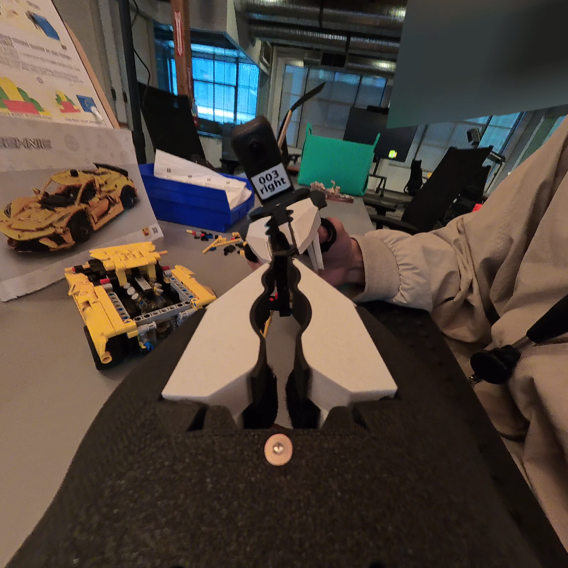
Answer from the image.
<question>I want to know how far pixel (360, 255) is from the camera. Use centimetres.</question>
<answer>32.2</answer>
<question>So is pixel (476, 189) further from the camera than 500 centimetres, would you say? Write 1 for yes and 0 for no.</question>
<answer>0</answer>
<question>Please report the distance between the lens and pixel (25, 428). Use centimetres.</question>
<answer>17.9</answer>
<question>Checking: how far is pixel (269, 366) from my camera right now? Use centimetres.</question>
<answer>25.8</answer>
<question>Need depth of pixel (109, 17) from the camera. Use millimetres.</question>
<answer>3650</answer>
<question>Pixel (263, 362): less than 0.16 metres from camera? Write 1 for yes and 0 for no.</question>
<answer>1</answer>
